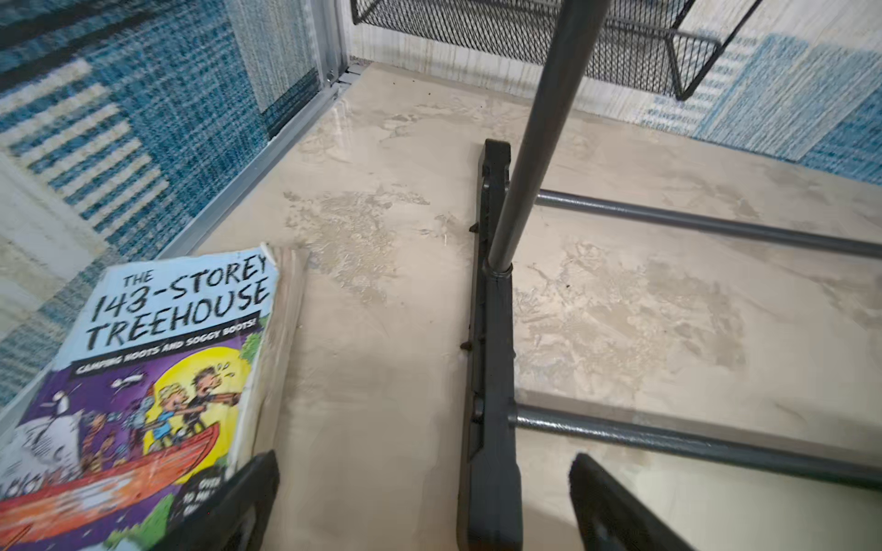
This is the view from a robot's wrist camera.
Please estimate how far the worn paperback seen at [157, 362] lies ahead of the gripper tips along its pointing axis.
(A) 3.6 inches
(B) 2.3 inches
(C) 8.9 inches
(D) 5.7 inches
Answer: B
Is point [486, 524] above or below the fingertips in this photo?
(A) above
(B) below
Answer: B
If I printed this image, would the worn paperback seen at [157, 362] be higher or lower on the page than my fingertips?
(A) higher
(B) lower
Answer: A
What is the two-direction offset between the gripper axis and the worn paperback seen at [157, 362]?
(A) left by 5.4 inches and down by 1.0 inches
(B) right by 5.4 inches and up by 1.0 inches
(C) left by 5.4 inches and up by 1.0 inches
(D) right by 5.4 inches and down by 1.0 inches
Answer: A
